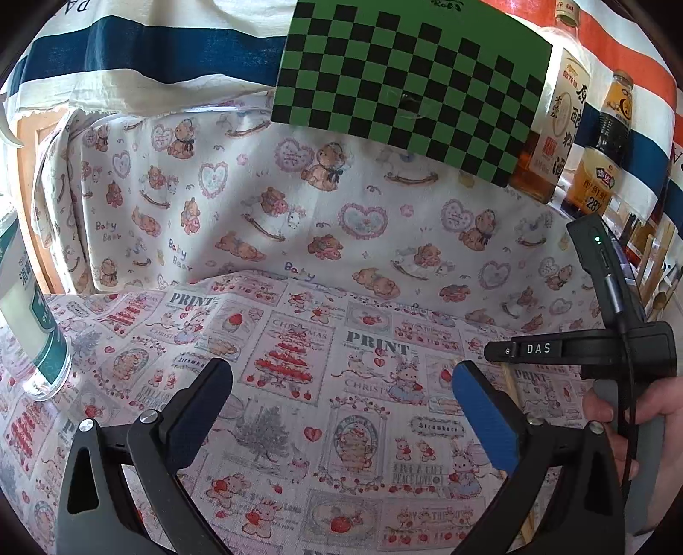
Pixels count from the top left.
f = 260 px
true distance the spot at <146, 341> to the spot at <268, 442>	13.6 cm
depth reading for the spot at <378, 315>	23.9 cm
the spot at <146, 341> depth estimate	17.3 cm
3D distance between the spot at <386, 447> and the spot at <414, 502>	4.3 cm
